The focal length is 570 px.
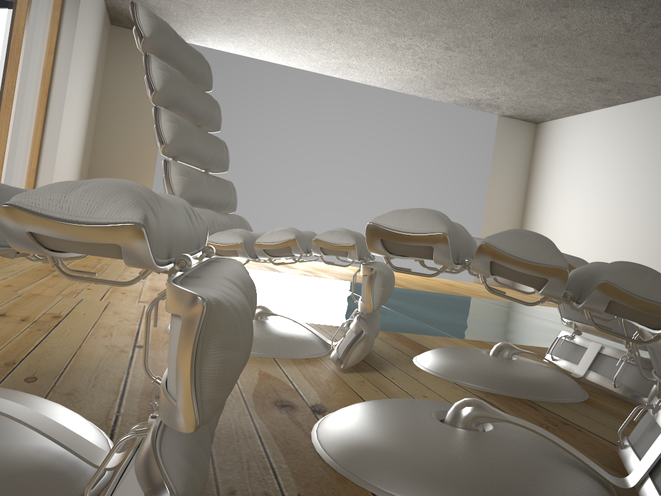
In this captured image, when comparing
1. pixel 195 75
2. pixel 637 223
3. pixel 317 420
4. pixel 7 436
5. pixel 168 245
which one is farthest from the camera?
pixel 637 223

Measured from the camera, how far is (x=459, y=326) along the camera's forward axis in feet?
9.79

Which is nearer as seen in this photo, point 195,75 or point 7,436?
point 7,436

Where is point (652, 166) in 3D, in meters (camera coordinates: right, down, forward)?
(3.55, -0.71, 6.31)

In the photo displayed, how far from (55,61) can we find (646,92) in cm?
598

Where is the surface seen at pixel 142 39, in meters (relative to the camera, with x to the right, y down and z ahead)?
(-0.55, -0.56, 1.67)

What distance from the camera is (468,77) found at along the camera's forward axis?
672 cm

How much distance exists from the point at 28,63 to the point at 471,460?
420 cm

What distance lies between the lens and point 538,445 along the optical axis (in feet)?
3.32

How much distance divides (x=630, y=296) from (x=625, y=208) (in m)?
6.60

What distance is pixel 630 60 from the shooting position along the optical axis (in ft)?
17.9

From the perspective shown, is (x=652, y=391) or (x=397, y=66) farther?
(x=397, y=66)

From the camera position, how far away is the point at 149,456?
0.54 metres

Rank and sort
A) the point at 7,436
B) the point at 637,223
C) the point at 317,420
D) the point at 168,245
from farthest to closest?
the point at 637,223 > the point at 317,420 > the point at 7,436 > the point at 168,245

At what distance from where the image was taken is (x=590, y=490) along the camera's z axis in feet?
2.99

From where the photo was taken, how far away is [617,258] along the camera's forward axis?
21.7 feet

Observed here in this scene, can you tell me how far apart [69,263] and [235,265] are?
8.46ft

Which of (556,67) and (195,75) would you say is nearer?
(195,75)

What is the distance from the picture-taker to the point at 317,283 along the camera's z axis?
431 cm

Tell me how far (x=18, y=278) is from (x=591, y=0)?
4340 millimetres

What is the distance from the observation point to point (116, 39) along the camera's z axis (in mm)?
6789

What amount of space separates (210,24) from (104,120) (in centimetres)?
176

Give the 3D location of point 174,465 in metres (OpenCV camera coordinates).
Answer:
(-0.15, 0.23, 0.55)
